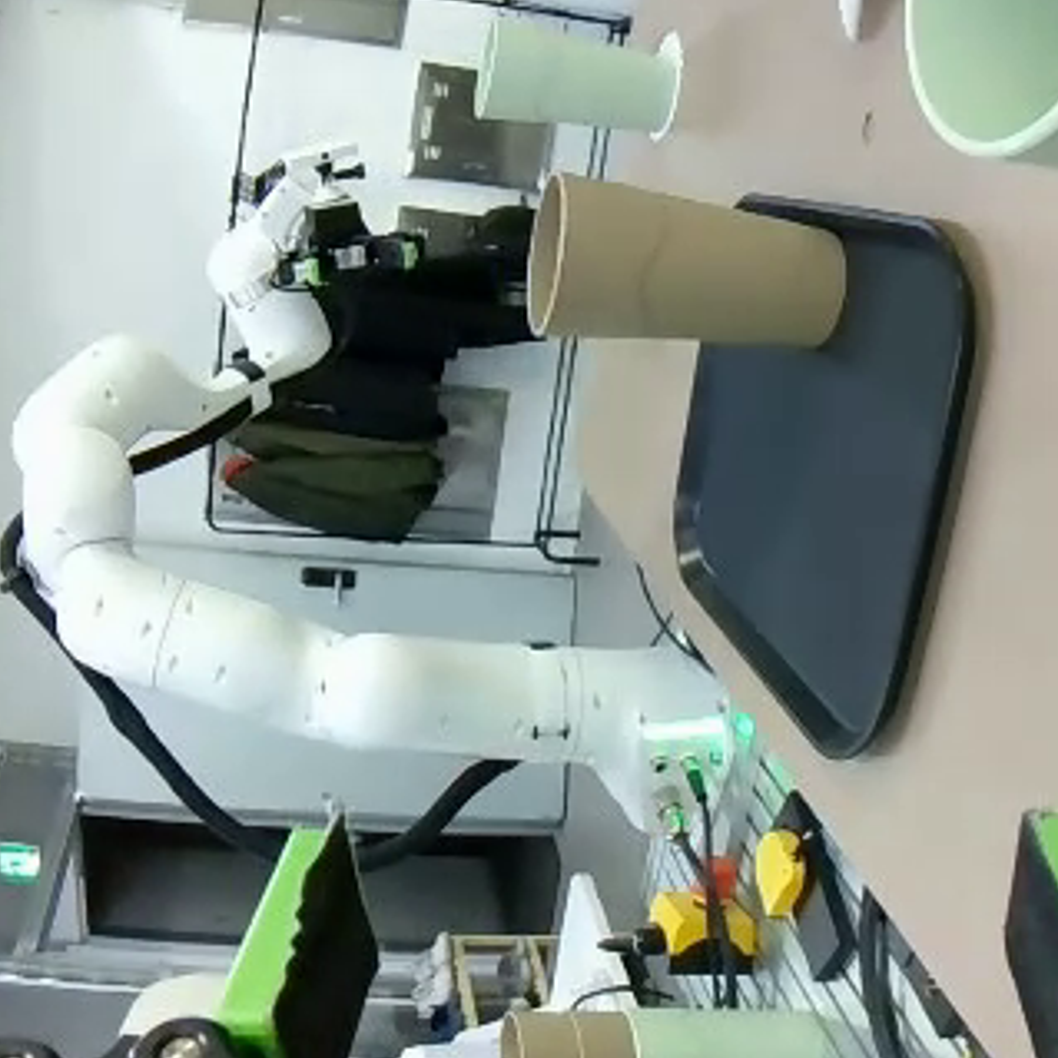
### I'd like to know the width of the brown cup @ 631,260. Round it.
About 7cm.

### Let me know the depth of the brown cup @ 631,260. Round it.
About 58cm.

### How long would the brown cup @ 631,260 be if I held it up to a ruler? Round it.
About 17cm.

